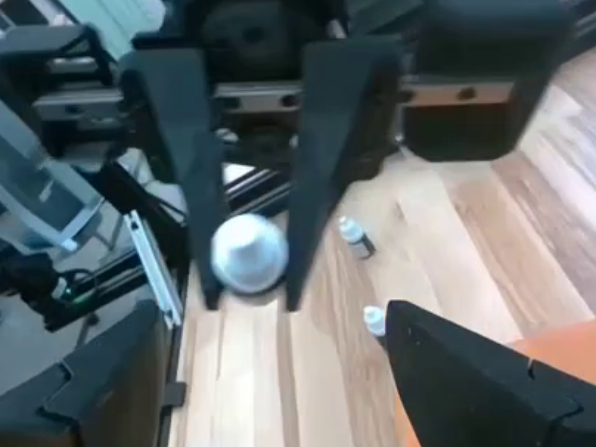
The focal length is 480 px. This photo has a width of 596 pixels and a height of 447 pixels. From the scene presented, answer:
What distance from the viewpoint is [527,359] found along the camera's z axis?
80 millimetres

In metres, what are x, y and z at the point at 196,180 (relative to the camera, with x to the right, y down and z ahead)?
(-0.030, -0.012, 0.138)

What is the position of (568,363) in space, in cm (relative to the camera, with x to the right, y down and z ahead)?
(16.7, 8.8, 32.0)

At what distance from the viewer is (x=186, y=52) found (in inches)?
5.75

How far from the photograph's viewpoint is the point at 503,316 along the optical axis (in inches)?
14.35

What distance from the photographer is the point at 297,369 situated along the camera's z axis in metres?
0.424

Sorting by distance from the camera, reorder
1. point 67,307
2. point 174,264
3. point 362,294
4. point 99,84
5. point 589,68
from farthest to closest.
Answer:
1. point 67,307
2. point 174,264
3. point 589,68
4. point 362,294
5. point 99,84

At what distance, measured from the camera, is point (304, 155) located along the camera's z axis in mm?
141

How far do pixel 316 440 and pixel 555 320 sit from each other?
0.188 m

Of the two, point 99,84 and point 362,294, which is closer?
point 99,84

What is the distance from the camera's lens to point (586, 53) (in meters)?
0.505

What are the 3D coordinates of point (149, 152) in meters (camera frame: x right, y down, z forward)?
(-0.054, -0.026, 0.171)

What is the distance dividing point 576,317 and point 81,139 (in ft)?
1.061

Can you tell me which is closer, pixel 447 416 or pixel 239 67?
pixel 447 416

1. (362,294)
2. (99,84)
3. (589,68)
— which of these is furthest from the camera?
(589,68)

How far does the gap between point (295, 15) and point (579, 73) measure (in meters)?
0.427

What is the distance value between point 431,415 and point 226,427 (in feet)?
1.215

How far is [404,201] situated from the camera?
49.7 cm

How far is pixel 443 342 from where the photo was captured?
0.283 feet

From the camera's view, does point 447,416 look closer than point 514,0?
Yes

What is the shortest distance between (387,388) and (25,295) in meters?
0.548

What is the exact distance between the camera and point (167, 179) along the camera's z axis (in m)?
0.180

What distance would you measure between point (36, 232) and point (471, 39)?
210.2cm
